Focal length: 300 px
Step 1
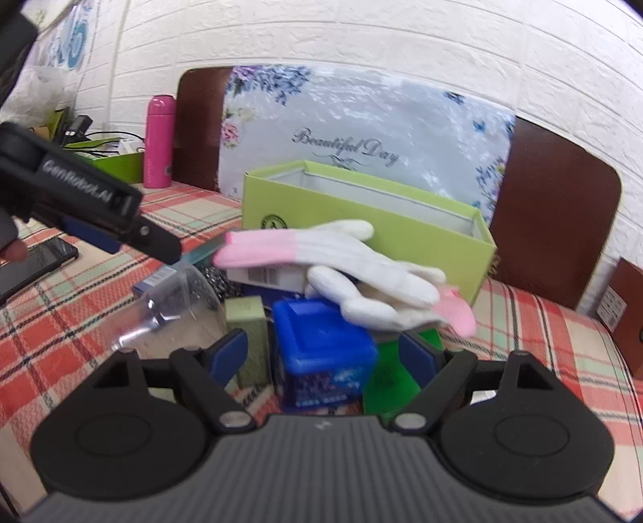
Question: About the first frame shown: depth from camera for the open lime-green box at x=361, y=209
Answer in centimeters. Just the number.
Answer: 28

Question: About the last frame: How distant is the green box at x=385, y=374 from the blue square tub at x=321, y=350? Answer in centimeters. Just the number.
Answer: 6

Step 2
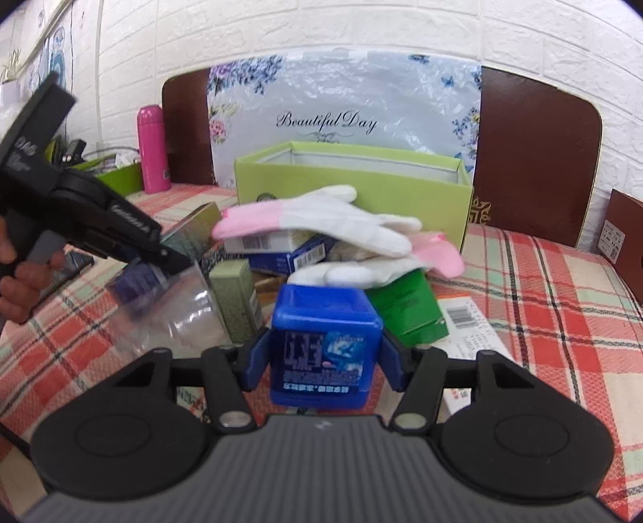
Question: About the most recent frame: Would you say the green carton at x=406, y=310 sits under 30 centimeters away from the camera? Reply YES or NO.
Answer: YES

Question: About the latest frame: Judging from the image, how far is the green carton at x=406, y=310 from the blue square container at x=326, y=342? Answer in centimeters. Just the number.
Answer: 10

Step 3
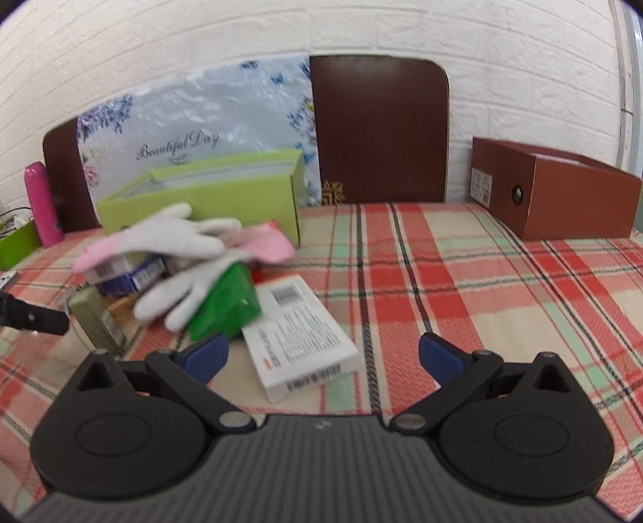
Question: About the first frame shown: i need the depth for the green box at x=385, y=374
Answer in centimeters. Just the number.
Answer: 18

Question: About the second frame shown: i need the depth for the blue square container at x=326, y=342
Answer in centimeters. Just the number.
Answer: 11

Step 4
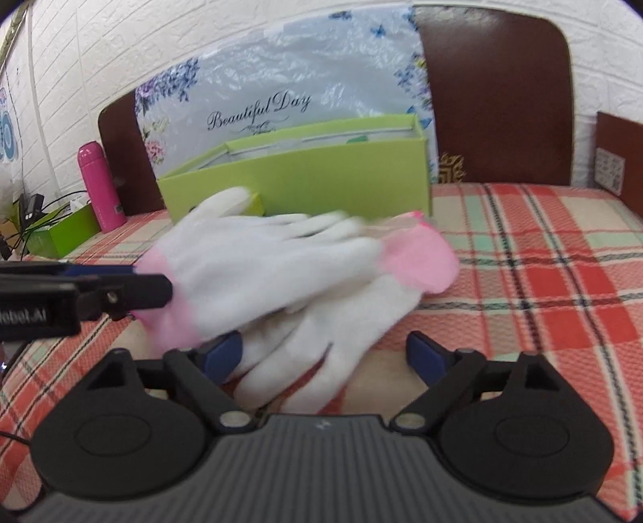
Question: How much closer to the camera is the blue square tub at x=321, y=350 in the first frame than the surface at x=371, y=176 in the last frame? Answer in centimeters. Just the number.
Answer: 7

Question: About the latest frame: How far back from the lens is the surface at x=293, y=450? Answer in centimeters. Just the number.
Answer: 5

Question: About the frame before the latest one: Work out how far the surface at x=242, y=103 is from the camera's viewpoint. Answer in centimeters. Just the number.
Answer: 40

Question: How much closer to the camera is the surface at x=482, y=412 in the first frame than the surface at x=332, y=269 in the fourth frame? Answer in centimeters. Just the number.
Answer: 8

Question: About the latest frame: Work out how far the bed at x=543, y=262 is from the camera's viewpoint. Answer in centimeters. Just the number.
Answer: 19

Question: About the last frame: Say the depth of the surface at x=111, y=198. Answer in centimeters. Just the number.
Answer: 49

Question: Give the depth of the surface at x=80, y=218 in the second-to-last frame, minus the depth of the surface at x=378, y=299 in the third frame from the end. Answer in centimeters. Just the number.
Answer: 29

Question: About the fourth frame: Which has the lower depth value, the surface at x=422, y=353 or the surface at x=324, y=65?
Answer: surface at x=422, y=353

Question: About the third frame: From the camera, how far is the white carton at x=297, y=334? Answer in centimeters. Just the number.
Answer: 20

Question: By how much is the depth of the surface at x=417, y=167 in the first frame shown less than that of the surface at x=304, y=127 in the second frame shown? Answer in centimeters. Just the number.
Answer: 6

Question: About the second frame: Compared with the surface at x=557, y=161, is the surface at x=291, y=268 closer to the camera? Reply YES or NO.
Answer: YES

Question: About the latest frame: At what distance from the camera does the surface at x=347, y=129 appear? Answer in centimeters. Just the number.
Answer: 35

